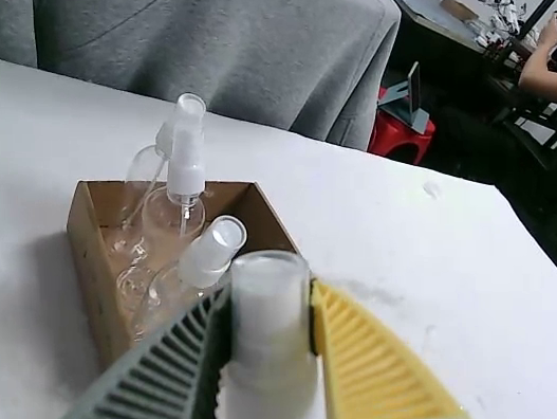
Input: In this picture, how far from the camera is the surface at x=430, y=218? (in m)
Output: I'd estimate 0.619 metres.
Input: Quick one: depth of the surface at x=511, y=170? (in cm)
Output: It's about 154.6 centimetres away.
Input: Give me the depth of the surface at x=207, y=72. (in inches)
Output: 20.3 inches from the camera.
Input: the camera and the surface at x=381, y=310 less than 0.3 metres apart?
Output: nope
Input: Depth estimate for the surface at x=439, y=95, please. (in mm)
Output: About 1717 millimetres.
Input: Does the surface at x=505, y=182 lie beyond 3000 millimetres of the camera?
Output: nope
